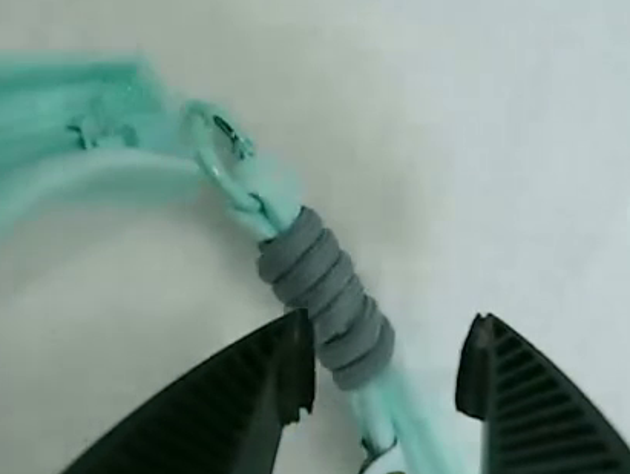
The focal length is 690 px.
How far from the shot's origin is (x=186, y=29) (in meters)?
0.151

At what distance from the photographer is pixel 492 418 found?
0.330ft

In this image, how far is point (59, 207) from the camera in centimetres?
14.9

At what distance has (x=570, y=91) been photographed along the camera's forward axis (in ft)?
0.504

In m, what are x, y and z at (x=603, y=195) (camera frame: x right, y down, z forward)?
(0.067, -0.010, 0.157)

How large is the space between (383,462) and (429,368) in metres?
0.025

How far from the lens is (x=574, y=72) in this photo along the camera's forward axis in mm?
153

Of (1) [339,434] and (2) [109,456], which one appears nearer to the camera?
(2) [109,456]

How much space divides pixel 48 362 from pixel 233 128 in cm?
6.7

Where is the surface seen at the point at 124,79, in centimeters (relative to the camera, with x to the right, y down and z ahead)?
(-4.0, -3.3, 14.7)

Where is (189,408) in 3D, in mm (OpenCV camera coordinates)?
(-19, 26, 107)

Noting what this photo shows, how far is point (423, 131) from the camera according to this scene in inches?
6.07

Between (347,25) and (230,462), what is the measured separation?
97 mm

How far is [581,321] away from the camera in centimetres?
16.0

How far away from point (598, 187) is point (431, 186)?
0.039m

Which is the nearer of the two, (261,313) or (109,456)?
(109,456)

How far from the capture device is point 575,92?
6.05 inches

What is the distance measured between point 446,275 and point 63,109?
9.0cm

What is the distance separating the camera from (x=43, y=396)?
0.158 m

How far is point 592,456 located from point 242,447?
4.8cm
